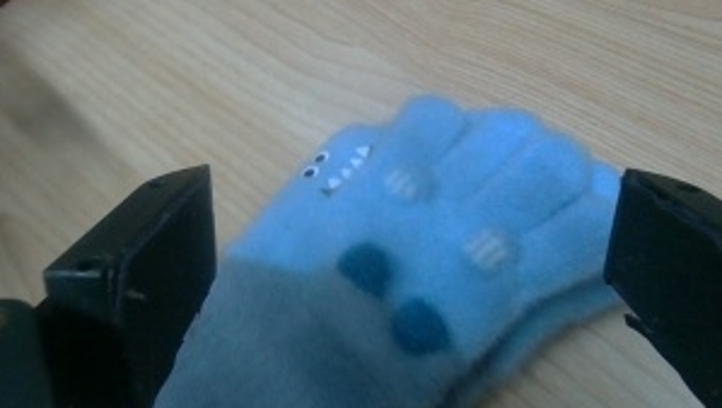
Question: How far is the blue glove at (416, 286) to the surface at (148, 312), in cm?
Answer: Around 6.7 centimetres.

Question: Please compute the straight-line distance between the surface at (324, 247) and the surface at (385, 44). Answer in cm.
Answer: It's about 9.7 centimetres.

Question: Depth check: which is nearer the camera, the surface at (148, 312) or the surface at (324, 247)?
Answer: the surface at (148, 312)

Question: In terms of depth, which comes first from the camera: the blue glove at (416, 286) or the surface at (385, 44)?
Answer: The blue glove at (416, 286) is the nearer one.

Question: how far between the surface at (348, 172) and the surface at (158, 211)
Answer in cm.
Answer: Approximately 7.1 centimetres.

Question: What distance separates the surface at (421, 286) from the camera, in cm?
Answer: Around 12.5 centimetres.

